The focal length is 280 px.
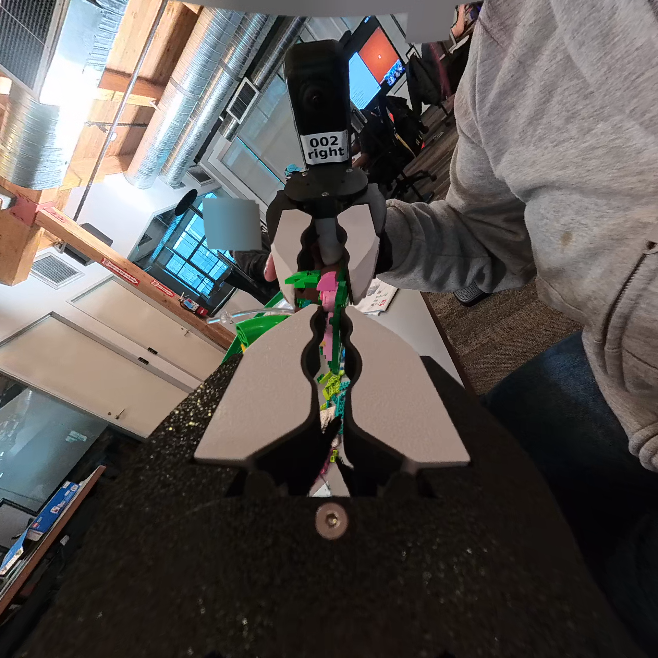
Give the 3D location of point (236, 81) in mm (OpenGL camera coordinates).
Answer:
(-1448, 3887, -4327)

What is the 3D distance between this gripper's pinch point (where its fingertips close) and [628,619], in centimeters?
37.2

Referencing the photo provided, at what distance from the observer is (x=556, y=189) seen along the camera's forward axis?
0.604ft

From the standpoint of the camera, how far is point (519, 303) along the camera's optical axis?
122.8cm

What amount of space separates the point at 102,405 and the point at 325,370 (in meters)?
4.29

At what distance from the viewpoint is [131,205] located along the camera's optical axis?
14.031 feet

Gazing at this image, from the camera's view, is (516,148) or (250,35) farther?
(250,35)

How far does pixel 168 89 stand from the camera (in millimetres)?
3694

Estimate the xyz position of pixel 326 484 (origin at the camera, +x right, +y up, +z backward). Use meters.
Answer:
(-0.004, -0.213, -0.379)

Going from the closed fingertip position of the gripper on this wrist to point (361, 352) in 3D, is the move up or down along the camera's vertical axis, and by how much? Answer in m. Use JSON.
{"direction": "down", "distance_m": 0.018}

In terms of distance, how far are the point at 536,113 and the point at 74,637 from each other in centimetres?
28.4

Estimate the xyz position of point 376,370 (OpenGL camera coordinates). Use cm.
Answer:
(1.5, -1.3, -8.8)

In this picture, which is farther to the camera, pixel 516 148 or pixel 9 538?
pixel 9 538

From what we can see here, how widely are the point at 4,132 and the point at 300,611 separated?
3516mm

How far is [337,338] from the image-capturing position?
5.27 inches

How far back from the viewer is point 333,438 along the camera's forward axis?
1.376ft

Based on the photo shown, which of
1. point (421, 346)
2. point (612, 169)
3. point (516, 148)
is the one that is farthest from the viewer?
point (421, 346)

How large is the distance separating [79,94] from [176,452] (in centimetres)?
326.2

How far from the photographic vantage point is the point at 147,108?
171.59 inches

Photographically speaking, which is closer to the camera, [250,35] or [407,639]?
[407,639]

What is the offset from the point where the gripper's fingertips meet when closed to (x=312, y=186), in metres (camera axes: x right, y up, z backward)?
(-0.015, 0.112, -0.092)

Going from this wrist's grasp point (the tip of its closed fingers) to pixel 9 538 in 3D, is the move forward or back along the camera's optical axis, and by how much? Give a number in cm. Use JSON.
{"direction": "forward", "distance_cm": 161.5}

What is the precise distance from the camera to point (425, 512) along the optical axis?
0.167 feet

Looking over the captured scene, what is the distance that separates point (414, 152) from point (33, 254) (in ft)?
15.54

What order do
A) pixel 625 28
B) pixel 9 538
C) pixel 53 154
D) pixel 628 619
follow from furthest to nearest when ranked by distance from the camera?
pixel 53 154 > pixel 9 538 > pixel 628 619 > pixel 625 28

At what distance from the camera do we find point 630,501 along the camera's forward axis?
0.30 metres

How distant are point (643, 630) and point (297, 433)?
37.7 cm
